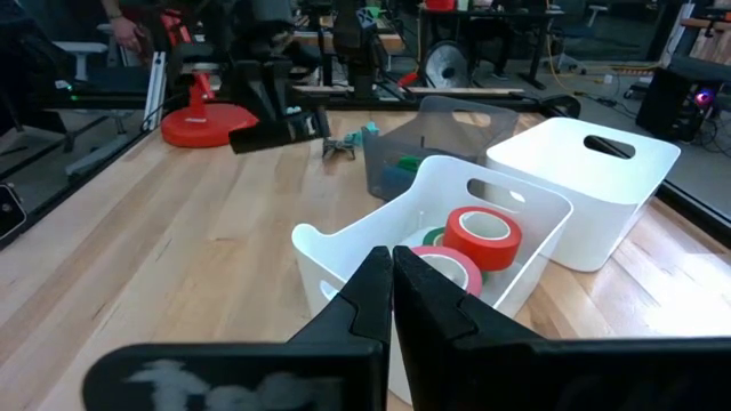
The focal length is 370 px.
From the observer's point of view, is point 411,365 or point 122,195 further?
point 122,195

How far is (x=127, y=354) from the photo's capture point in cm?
3.4

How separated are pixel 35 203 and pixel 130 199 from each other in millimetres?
95

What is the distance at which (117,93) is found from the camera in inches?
28.40

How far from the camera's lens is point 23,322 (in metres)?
0.28

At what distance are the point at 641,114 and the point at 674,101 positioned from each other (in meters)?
0.30

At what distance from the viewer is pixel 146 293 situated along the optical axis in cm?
31.0

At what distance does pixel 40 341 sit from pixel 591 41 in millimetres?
5148

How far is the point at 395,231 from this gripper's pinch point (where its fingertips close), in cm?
22.5

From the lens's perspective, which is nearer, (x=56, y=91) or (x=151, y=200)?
(x=151, y=200)

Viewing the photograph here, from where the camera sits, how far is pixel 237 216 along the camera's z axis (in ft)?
1.36

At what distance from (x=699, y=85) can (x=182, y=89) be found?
10.671 feet

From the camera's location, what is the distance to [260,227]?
0.40m

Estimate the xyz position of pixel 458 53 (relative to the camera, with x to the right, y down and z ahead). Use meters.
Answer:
(0.833, -1.358, 3.260)

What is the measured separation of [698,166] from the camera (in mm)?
2361

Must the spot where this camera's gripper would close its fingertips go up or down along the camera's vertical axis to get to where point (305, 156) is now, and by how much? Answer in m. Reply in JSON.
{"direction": "up", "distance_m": 0.092}

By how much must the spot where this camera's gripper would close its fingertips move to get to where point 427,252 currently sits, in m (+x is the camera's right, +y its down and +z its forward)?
(0.035, 0.014, 0.154)

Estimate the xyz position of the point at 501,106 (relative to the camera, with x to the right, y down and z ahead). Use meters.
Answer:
(0.276, -0.201, 0.741)

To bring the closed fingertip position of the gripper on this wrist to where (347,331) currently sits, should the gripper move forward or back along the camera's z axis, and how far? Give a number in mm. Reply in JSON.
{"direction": "back", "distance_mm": 48}

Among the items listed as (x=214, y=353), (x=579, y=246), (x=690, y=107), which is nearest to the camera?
(x=214, y=353)

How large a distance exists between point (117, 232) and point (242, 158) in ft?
0.67

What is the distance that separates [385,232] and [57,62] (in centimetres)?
77.2

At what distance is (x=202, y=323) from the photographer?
285 mm

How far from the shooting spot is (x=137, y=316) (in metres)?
0.29

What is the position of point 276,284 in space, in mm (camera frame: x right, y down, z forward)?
(-76, 68, 324)

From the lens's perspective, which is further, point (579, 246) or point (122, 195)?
point (122, 195)

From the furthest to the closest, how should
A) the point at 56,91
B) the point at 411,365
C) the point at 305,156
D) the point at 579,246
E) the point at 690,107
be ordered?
the point at 690,107 > the point at 56,91 > the point at 305,156 > the point at 579,246 > the point at 411,365
